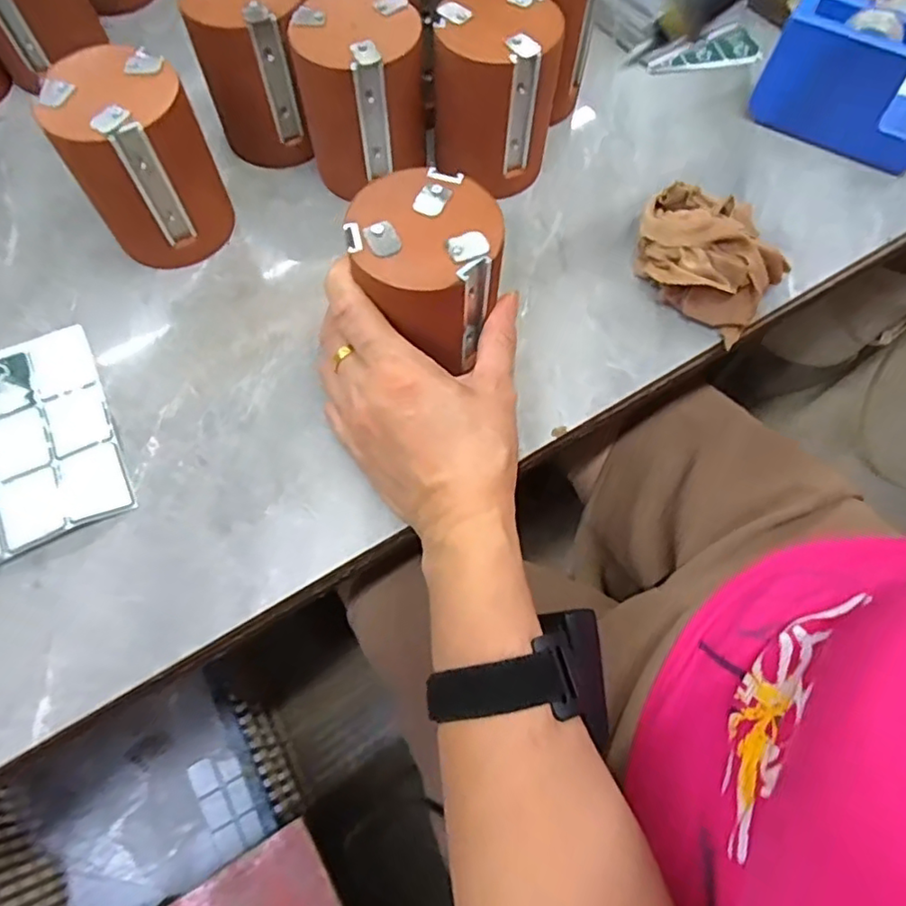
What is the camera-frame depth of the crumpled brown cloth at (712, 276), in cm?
40.0
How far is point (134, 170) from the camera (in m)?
0.341
